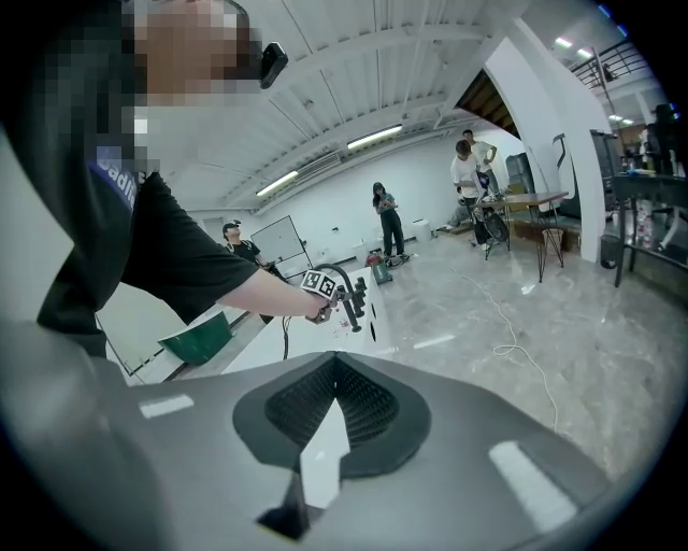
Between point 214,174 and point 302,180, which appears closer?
point 214,174

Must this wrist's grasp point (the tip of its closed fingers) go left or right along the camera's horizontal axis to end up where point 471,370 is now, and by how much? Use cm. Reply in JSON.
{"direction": "right", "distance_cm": 90.5}

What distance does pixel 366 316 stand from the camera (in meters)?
0.876

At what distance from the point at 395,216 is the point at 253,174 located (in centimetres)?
368.9

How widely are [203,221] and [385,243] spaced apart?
4945 mm

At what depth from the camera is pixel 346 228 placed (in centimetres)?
535.2

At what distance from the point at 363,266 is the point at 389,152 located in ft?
12.356

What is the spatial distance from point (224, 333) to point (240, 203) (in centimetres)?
397.0

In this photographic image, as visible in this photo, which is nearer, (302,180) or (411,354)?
(411,354)

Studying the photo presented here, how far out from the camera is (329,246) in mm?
5650

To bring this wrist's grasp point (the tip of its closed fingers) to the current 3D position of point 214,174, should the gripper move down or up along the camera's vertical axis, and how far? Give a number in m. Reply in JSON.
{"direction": "up", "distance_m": 2.155}

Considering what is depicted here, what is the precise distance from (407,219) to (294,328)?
16.514 feet

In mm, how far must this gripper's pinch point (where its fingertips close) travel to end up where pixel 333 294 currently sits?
415

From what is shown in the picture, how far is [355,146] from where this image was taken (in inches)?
165.21

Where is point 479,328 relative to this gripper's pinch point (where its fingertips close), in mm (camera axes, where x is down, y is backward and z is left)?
(435, -945, -1192)

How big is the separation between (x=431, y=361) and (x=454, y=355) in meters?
0.178

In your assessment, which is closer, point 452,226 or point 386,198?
point 386,198

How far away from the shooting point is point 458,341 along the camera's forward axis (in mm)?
1072

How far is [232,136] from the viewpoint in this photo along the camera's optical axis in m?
1.960

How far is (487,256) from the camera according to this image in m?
1.970

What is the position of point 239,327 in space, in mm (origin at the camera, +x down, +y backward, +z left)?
(1426, -3524, 2488)

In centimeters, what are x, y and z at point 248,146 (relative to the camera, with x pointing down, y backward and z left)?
(-243.5, -245.4, 176.8)

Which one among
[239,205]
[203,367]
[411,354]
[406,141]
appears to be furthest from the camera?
[239,205]

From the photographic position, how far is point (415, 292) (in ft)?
6.876

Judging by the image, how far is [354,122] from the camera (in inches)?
110.79

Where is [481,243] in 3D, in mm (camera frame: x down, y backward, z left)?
(-500, -2397, -2643)

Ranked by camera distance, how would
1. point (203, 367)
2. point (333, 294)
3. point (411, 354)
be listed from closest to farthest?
point (333, 294) → point (411, 354) → point (203, 367)
